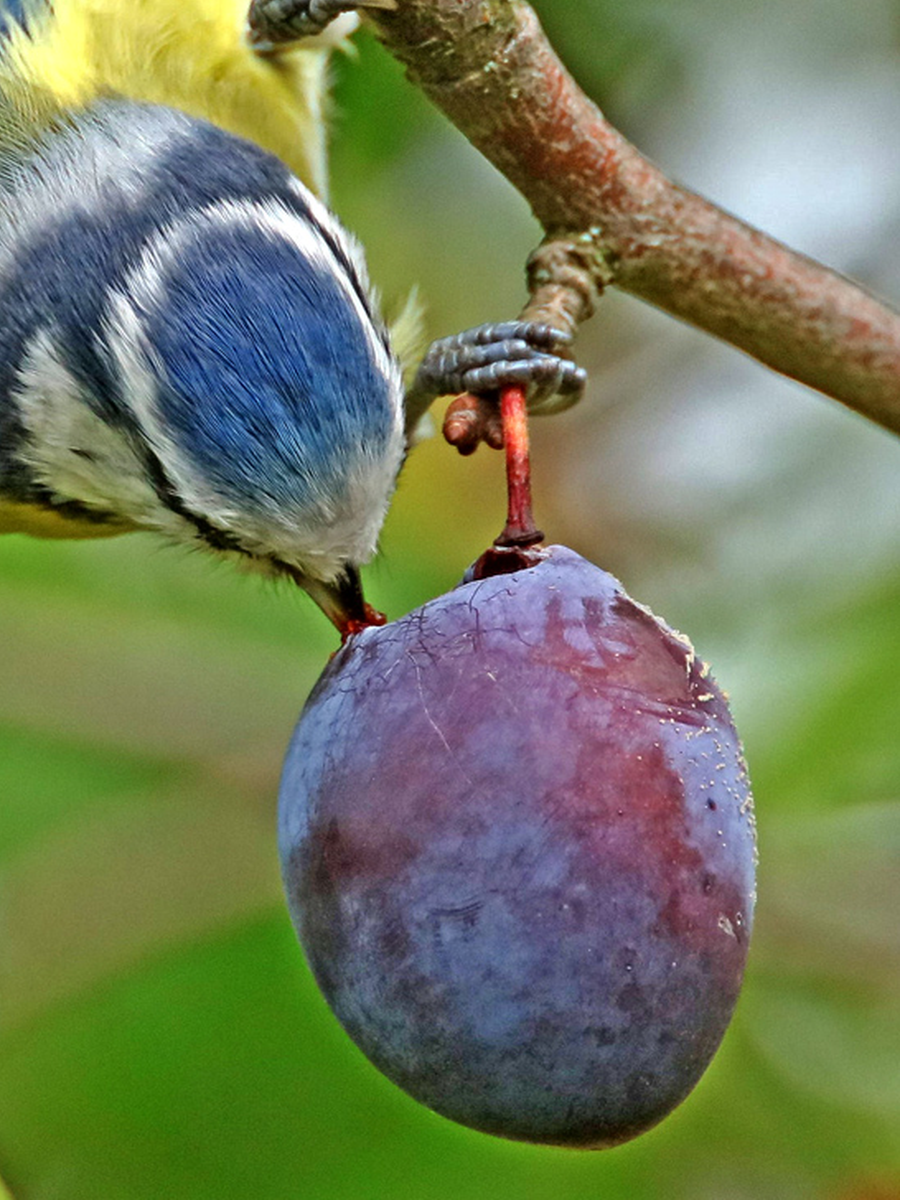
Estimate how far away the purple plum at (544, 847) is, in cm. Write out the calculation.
Edges: (552, 548), (552, 1146)
Actual size ≈ 2.6 cm
Size in the image = 1146 − 548 = 598 px
Focal length ≈ 35620 px
Depth = focal length × actual size ÷ size in the image = 35620 × 2.6 ÷ 598 = 154.9 cm
